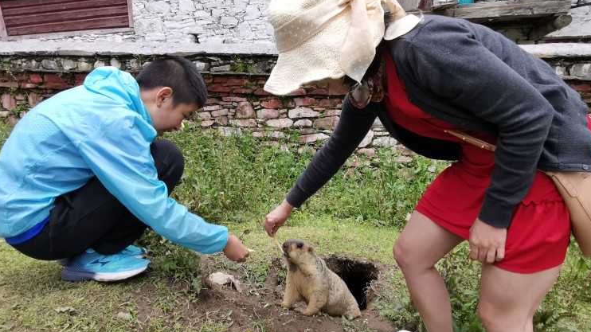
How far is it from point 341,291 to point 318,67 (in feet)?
5.75

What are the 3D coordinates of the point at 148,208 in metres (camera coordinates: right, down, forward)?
(-0.73, 0.21, 2.09)

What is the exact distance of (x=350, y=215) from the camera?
4.57 metres

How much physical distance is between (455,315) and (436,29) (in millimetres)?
1716

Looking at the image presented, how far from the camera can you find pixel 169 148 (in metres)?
2.72

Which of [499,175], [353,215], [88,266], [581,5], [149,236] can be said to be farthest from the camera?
[581,5]

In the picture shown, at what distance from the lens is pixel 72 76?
249 inches

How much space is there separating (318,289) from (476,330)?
94cm

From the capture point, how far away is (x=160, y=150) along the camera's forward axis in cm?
267

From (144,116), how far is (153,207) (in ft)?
1.90

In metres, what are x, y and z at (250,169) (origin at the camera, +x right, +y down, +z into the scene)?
(-0.57, 0.05, 5.34)

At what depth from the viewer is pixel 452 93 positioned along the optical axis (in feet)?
4.52

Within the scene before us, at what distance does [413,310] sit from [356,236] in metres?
1.43

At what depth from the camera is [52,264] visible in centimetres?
287

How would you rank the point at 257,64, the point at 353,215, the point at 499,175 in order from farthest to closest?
the point at 257,64 > the point at 353,215 > the point at 499,175

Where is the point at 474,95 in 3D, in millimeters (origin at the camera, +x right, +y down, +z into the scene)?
(580, -229, 1341)

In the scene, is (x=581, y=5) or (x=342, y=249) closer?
(x=342, y=249)

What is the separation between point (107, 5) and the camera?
33.8ft

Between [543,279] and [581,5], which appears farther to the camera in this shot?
[581,5]

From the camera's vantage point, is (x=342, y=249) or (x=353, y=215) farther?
(x=353, y=215)

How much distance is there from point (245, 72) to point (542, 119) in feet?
16.0

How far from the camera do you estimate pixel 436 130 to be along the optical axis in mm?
1675

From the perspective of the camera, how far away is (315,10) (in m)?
1.52
